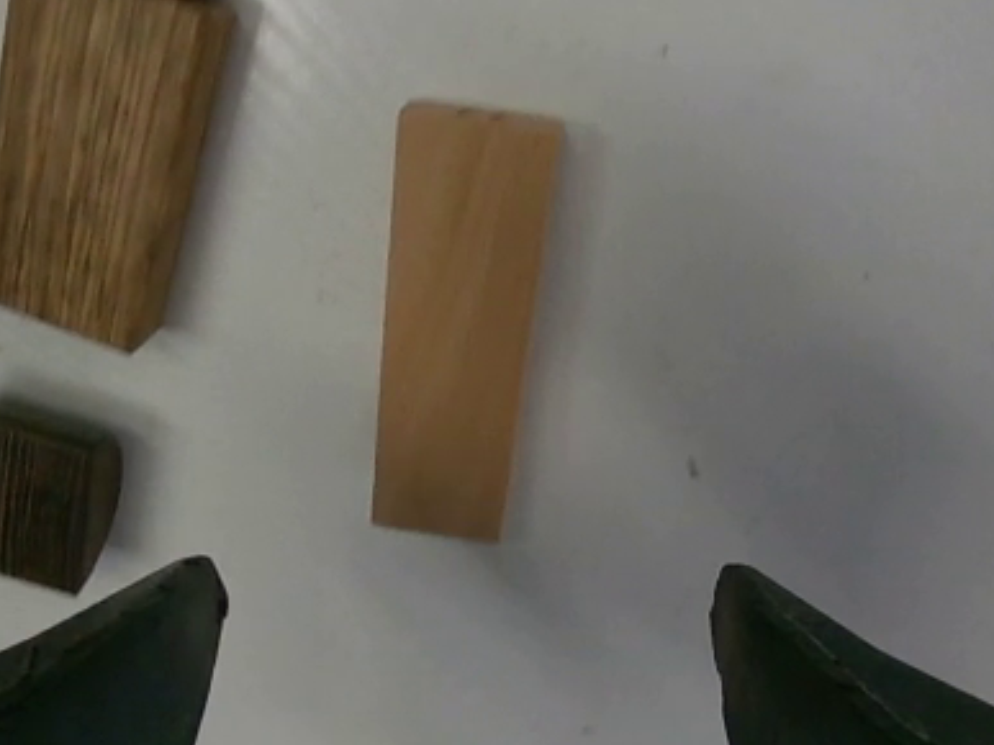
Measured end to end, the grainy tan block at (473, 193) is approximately 74mm.
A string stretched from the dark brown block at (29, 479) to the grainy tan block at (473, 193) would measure 97mm.
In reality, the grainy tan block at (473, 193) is 24mm wide.
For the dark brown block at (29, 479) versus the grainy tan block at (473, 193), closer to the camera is the grainy tan block.
